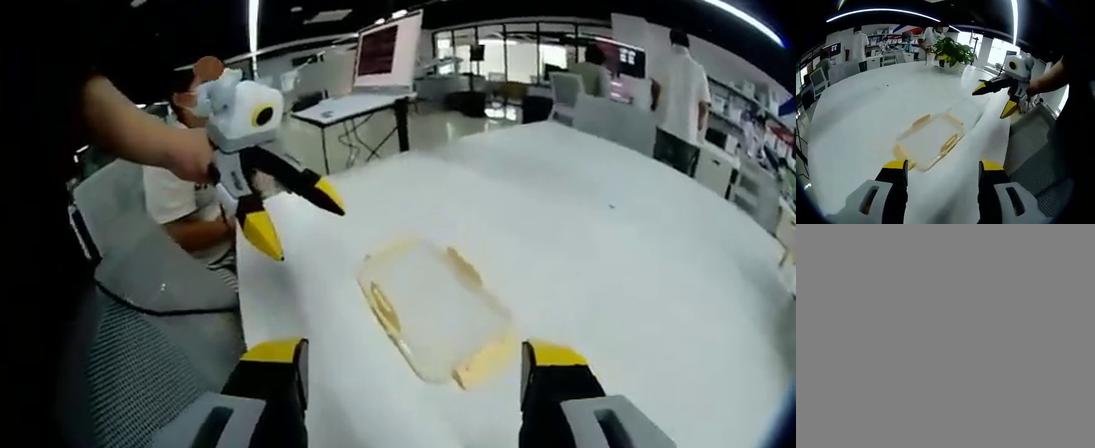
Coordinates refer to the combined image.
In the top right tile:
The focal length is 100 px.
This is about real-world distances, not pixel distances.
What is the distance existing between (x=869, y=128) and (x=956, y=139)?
0.252 meters

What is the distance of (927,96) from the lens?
420 mm

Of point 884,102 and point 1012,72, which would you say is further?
point 884,102

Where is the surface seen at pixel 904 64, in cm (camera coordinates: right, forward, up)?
(-44.4, 94.7, 58.0)

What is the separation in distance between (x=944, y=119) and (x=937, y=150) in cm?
11.4

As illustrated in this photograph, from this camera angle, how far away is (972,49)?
2.258ft

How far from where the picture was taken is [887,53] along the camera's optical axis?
84.64 inches

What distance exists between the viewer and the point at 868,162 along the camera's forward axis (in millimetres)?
154

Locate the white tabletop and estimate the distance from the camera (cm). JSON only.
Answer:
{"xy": [866, 116], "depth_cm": 25.6}

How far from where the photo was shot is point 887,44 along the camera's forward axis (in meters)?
3.484

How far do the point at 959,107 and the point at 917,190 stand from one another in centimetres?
32.2

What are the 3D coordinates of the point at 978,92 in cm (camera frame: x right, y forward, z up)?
(9.6, 25.9, 6.4)

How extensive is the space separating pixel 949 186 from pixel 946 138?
125 mm

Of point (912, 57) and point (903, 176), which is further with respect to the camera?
point (912, 57)

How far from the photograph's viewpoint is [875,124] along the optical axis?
0.793ft

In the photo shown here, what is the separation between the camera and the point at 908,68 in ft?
2.623

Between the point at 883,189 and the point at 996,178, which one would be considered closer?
the point at 883,189

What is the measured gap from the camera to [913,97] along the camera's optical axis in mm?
394
